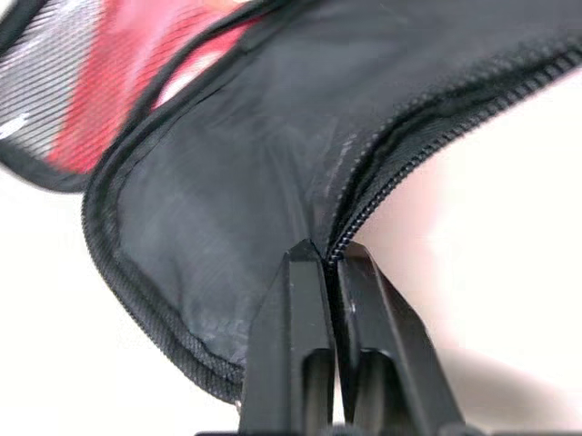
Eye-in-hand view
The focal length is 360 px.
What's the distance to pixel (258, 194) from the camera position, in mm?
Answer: It's about 129 mm away.
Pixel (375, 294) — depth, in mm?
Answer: 71 mm or so.
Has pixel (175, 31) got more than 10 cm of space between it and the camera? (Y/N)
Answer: Y.
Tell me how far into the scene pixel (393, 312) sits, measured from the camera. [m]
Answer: About 0.068 m from the camera.
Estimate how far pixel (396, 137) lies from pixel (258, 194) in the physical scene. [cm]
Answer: Around 6.1 cm.
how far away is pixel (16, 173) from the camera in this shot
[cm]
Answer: 17.6 cm or so.
